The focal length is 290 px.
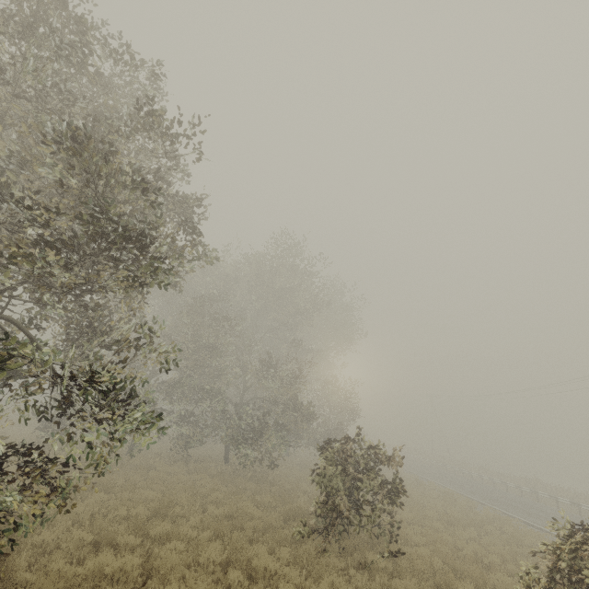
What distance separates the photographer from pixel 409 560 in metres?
9.55

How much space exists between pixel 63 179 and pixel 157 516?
1078cm

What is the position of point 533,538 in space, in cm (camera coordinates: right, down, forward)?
(1094, 1119, 1349)

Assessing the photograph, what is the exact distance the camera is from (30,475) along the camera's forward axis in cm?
567

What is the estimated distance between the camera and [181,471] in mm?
16312

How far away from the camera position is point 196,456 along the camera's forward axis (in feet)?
73.0

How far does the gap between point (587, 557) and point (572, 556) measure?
355 mm

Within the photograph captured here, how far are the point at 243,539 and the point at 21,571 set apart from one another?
209 inches

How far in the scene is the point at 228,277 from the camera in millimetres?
21953

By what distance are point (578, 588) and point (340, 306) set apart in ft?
85.2

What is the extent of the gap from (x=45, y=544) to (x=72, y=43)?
11315 millimetres

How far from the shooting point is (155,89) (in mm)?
7949

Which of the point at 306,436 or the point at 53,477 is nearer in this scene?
the point at 53,477

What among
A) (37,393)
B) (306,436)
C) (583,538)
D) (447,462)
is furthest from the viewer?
(447,462)

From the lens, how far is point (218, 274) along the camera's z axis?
22.2 metres

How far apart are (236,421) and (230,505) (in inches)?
277

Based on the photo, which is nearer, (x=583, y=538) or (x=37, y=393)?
(x=37, y=393)

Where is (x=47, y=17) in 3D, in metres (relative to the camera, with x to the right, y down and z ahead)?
(-4.92, -5.51, 5.86)

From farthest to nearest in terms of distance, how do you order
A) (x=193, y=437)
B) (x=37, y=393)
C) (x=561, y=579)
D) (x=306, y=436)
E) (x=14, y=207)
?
(x=306, y=436) > (x=193, y=437) > (x=561, y=579) > (x=37, y=393) > (x=14, y=207)

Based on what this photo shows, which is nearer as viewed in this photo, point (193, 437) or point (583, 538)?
point (583, 538)

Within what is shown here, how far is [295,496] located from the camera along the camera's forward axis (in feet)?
47.6
